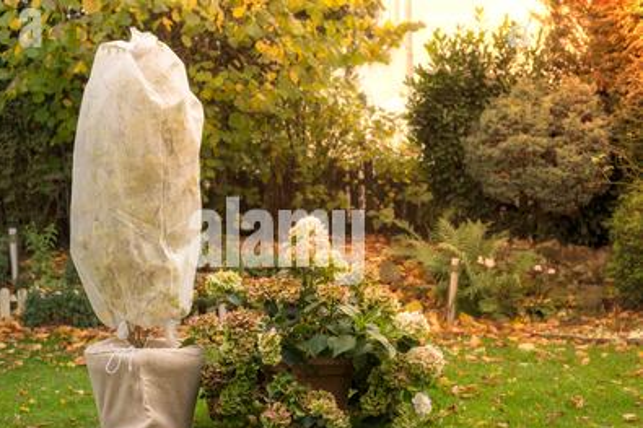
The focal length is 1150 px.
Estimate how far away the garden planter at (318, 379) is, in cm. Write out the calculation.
Edges: (291, 366), (347, 403)
True size ≈ 36.5 cm
Apparent size = sqrt((347 - 291)^2 + (403 - 366)^2) = 67 px
Distance from the camera = focal length * true size / apparent size = 1150 * 36.5 / 67 = 626.5 cm
